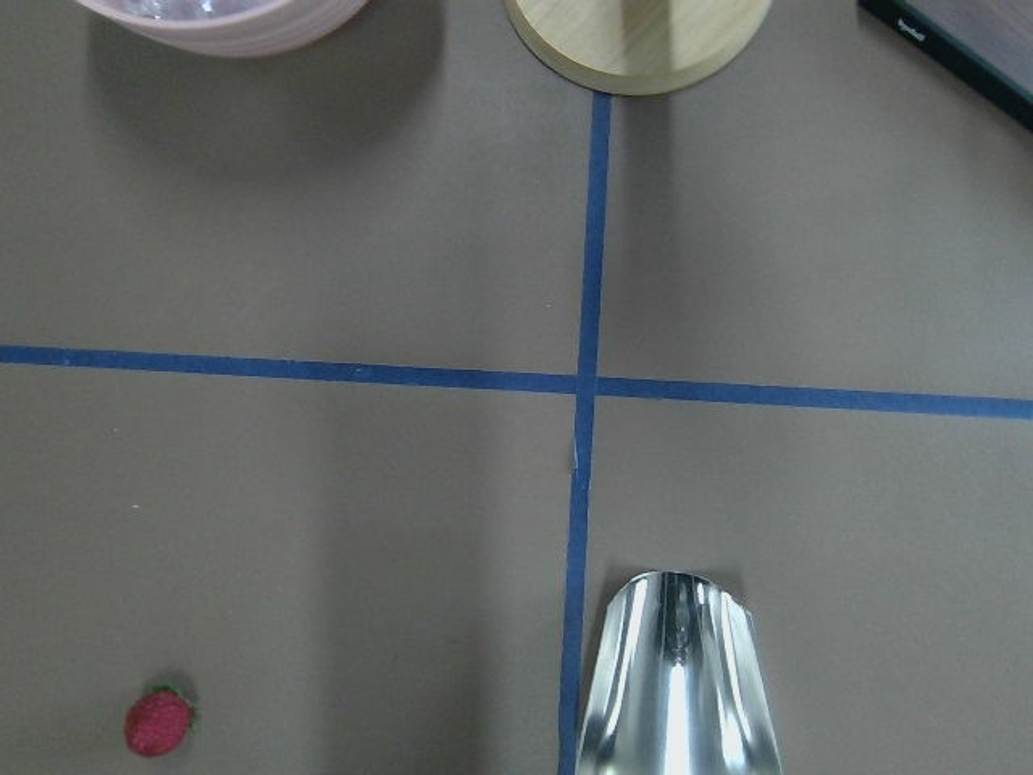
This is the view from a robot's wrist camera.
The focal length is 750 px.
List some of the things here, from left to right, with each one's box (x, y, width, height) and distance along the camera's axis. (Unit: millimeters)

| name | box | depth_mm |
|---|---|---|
| red strawberry | [124, 686, 71, 71] | 376 |
| round wooden board | [505, 0, 267, 95] | 390 |

